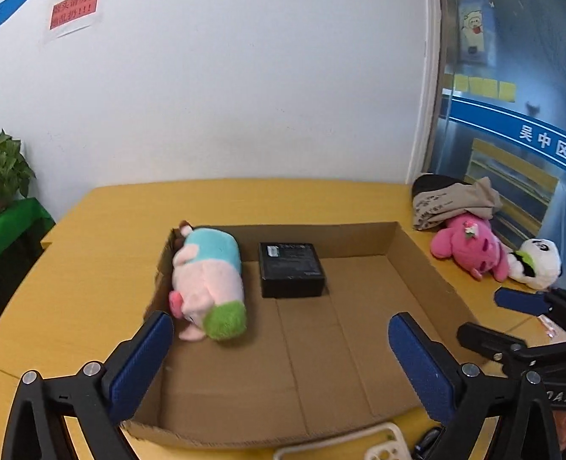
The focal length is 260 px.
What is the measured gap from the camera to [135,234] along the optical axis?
1.859ft

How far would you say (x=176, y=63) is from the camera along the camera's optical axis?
0.680 meters

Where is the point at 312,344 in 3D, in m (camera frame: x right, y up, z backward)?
(0.043, -0.162, -0.343)

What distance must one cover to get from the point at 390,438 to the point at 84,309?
0.508 metres

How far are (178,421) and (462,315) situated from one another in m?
0.413

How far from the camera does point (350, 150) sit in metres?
0.964

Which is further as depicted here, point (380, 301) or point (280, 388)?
point (380, 301)

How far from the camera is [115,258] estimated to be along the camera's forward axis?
0.476m

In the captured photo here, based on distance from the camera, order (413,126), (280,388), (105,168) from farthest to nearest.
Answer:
(413,126), (105,168), (280,388)

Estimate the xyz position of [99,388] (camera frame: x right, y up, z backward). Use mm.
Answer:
(-58, -50, -56)

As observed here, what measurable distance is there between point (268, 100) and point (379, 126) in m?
0.449

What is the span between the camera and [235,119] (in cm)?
82.9

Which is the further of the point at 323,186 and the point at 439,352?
the point at 323,186

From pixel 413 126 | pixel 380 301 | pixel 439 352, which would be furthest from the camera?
pixel 413 126

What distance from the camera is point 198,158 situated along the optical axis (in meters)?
0.872

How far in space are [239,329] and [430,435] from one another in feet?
0.944

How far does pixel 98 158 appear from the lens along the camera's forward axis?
77.5 centimetres

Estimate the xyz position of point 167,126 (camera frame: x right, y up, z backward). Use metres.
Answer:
(-0.395, 0.358, -0.788)

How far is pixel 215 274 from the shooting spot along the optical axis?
32.9 centimetres

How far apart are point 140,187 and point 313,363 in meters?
0.824

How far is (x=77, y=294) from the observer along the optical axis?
36.8 centimetres

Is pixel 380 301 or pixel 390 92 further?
pixel 390 92

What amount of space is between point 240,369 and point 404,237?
388 millimetres
